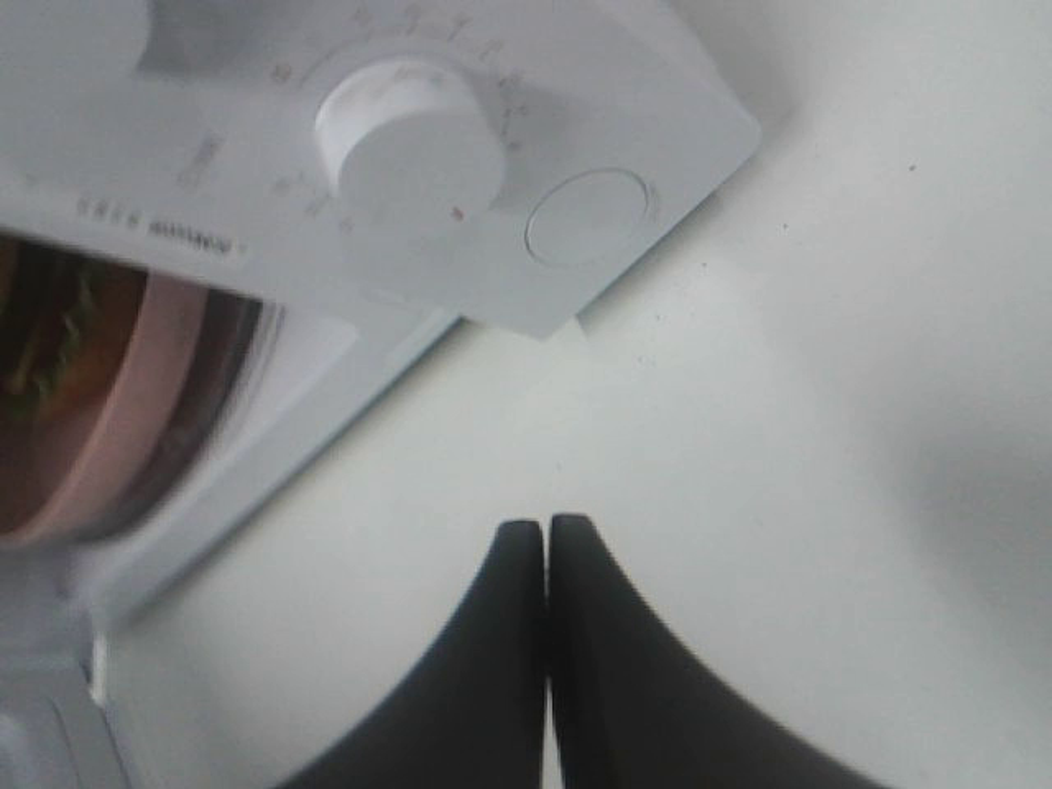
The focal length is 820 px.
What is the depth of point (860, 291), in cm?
21.7
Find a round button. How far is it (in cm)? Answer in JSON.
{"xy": [590, 219], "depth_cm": 22.4}
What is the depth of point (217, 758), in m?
0.33
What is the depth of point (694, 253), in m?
0.25
